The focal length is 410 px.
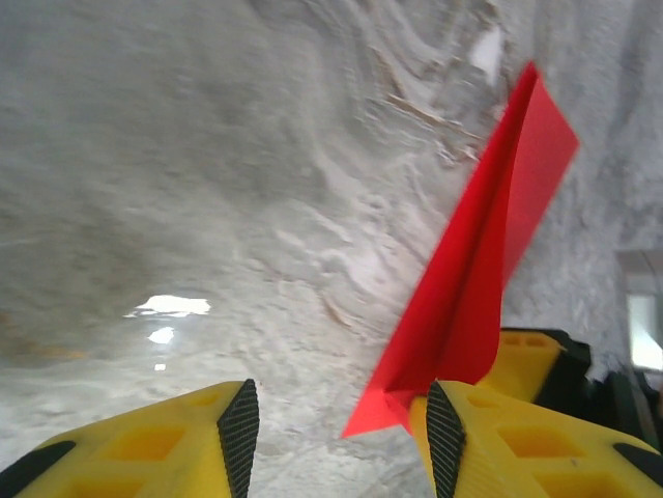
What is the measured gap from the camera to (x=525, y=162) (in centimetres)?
20.7

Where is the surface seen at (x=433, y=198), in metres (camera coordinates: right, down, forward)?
(0.039, -0.021, 0.165)

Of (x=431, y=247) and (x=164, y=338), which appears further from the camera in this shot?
(x=431, y=247)

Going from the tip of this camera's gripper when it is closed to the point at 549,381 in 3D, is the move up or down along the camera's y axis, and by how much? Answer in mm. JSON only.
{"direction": "down", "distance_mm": 34}

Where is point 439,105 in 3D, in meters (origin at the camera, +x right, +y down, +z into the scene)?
(0.037, -0.051, 0.144)

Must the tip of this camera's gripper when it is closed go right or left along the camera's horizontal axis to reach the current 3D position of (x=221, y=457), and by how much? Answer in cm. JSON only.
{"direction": "left", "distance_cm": 2.1}

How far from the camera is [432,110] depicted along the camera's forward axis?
0.143 meters

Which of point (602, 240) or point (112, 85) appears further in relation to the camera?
point (602, 240)

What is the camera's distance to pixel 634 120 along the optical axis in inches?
11.69

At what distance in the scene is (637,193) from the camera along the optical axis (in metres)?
0.392

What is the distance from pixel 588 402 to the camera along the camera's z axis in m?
0.202

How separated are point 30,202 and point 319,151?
0.228 feet

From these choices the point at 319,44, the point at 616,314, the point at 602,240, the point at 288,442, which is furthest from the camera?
the point at 616,314

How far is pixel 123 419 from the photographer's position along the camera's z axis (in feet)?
0.232

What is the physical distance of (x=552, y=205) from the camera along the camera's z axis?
0.255 m

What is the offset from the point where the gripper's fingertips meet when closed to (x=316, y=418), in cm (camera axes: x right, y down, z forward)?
(-1.0, 3.7, 8.1)

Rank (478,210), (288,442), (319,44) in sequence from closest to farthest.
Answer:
1. (319,44)
2. (288,442)
3. (478,210)

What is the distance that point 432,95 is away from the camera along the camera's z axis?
140mm

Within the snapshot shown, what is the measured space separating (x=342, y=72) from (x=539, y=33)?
10.8 cm

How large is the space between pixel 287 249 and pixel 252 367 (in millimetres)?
43

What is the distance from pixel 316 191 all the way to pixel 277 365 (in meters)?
0.063

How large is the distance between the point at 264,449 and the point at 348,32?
0.486ft

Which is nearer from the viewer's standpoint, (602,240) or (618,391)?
(618,391)

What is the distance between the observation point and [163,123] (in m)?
0.086

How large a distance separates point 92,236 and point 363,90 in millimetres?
81

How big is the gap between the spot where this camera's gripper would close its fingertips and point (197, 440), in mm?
37

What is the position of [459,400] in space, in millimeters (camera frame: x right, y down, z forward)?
(24, 29, 78)
